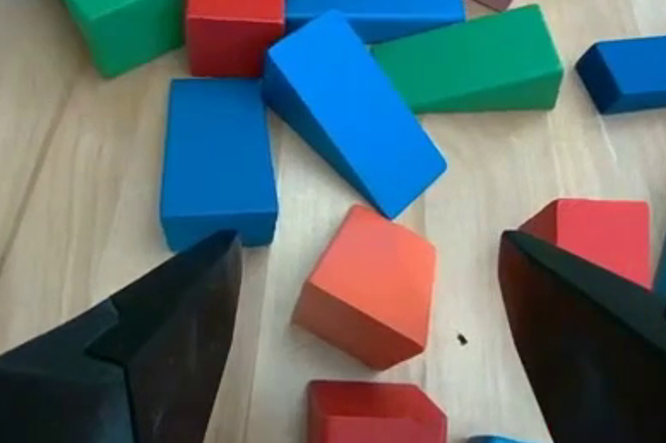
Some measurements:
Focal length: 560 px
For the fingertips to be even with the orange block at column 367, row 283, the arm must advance 0.6 inches.
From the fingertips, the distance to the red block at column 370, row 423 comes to 1.7 inches.
